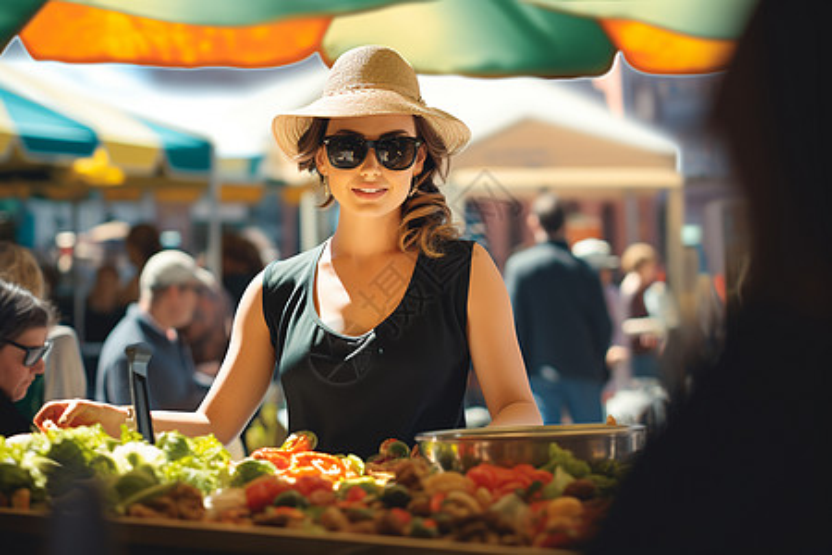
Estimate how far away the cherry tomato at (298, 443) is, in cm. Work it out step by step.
Edges: (281, 447), (317, 443)
Actual span ≈ 7.8 cm
Span in pixels = √((317 − 281)² + (447 − 443)²) = 36 px
Focal length ≈ 1180 px
Distance = focal length × actual span / span in pixels = 1180 × 7.8 / 36 = 255.7 cm
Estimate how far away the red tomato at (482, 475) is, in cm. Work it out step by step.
Edges: (466, 475), (495, 475)
Actual span ≈ 4.7 cm
Span in pixels = 495 − 466 = 29 px
Distance = focal length × actual span / span in pixels = 1180 × 4.7 / 29 = 191.2 cm
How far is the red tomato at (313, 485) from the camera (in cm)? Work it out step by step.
Edges: (293, 486), (332, 486)
Actual span ≈ 6.4 cm
Span in pixels = 332 − 293 = 39 px
Distance = focal length × actual span / span in pixels = 1180 × 6.4 / 39 = 193.6 cm
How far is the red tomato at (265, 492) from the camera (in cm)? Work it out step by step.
Edges: (246, 506), (287, 481)
Actual span ≈ 7.6 cm
Span in pixels = √((287 − 246)² + (506 − 481)²) = 48 px
Distance = focal length × actual span / span in pixels = 1180 × 7.6 / 48 = 186.8 cm
